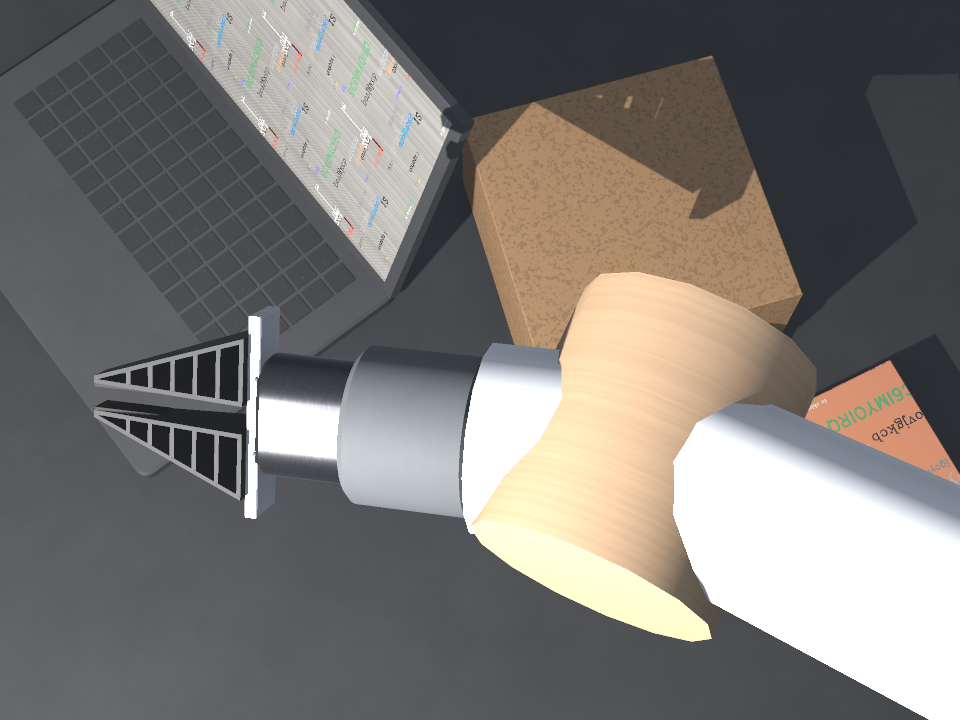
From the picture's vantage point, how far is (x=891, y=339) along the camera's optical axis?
1.12 metres

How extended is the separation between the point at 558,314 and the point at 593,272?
0.04m

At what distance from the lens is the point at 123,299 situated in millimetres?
1115

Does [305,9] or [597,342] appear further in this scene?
[305,9]

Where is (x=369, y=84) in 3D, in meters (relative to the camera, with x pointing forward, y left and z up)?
(1.015, 0.070, 0.174)

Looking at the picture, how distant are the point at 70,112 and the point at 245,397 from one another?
532 millimetres

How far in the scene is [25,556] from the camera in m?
1.07

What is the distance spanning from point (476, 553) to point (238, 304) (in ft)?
0.78

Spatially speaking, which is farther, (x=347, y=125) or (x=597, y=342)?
(x=347, y=125)

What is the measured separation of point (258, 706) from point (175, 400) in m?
0.21

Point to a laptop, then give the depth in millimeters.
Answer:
(214,181), 1142 millimeters

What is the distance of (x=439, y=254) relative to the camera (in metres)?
1.14

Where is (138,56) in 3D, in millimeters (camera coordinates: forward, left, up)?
(1175, 250, 222)

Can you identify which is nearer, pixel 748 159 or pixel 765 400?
pixel 765 400

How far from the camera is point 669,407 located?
2.076 ft

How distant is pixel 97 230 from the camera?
3.712 ft

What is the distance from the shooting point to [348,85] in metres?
1.03

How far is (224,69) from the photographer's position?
1.14 m
